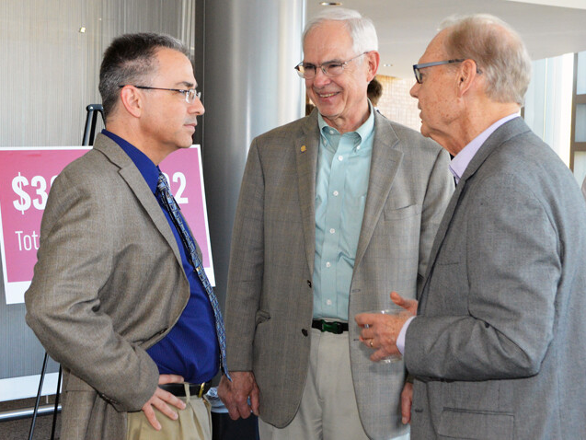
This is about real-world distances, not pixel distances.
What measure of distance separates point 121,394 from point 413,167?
1.13 metres

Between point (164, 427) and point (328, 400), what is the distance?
0.57 metres

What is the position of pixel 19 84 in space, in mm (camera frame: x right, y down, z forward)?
(-1810, -899, 4651)

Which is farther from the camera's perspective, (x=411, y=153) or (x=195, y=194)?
(x=195, y=194)

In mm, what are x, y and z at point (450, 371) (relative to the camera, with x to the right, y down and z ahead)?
(321, 309, 1426)

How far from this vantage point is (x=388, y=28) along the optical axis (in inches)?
343

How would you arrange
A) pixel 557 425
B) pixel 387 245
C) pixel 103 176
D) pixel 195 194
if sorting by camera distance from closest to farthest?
pixel 557 425
pixel 103 176
pixel 387 245
pixel 195 194

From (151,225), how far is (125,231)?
8cm

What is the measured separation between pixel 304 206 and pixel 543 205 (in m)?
0.93

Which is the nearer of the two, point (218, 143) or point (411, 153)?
point (411, 153)

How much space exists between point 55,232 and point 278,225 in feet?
2.64

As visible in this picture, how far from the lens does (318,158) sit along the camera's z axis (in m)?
2.27

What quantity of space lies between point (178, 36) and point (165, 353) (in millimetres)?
3880

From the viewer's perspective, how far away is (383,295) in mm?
2076

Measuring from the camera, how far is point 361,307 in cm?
206

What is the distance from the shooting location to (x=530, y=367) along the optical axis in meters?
1.35

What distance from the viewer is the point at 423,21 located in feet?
27.3

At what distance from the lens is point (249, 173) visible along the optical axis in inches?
92.4

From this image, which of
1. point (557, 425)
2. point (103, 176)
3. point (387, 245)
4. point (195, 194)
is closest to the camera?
point (557, 425)

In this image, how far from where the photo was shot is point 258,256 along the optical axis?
229cm

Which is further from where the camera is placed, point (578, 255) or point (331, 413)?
point (331, 413)

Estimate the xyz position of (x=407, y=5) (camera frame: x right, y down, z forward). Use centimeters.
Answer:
(124, -232, 758)

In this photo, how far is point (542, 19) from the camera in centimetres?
814
